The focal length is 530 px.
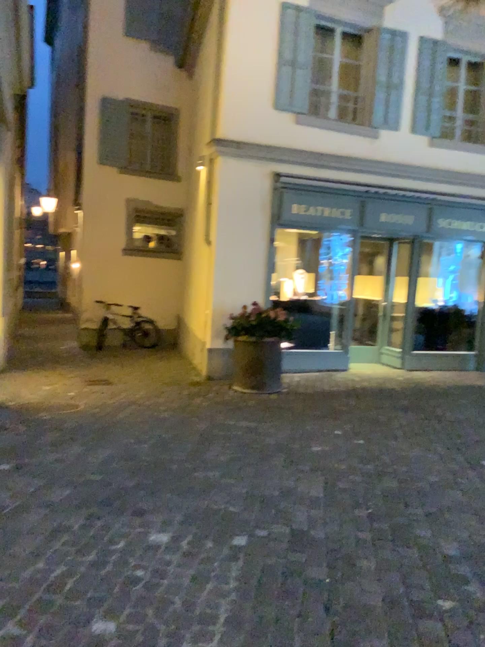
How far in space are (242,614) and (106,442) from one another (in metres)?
2.28

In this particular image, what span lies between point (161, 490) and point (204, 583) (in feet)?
3.43

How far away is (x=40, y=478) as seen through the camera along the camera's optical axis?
10.7 ft

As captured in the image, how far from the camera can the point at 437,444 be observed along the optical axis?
14.8 feet

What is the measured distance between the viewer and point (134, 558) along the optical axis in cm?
238

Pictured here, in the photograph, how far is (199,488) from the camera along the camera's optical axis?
3283mm

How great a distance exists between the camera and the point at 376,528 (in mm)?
2852

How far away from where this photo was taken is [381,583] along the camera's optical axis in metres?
2.30

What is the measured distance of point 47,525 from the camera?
8.69 feet

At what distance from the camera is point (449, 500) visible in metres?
3.31

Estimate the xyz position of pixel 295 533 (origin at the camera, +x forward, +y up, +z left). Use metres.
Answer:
(2.74, -1.11, -0.28)

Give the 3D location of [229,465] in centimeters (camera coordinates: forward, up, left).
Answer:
(374, -104, 8)

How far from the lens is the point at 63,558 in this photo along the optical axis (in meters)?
2.34

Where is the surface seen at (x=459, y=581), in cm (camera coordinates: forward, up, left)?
(236, -117, -96)
